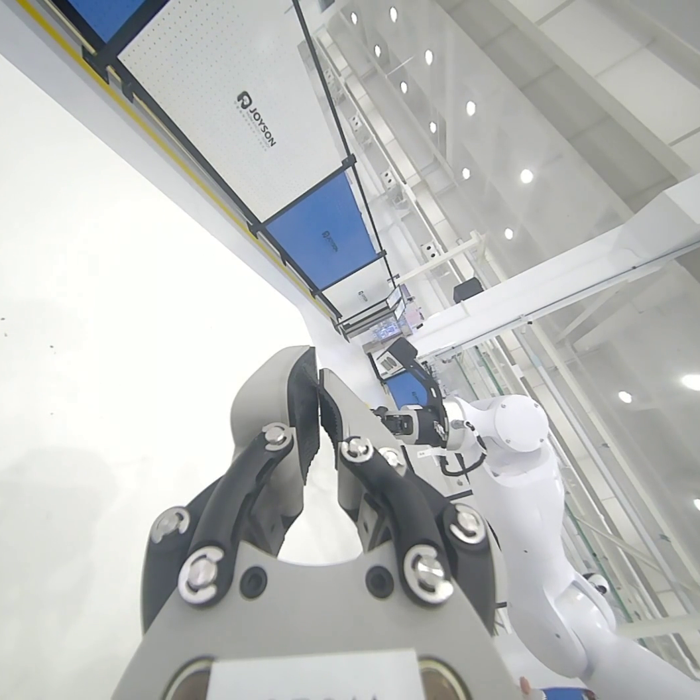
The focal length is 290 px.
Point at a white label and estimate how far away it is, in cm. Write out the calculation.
Pixel: (366, 674)
Edges: (211, 674), (419, 674)
Size in the image = 419 - 211 = 208 px
True size ≈ 3.3 cm
Distance = focal length * true size / size in the image = 290 * 3.3 / 208 = 4.6 cm
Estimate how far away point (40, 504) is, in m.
0.165
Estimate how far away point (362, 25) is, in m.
4.668
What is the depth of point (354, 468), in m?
0.083
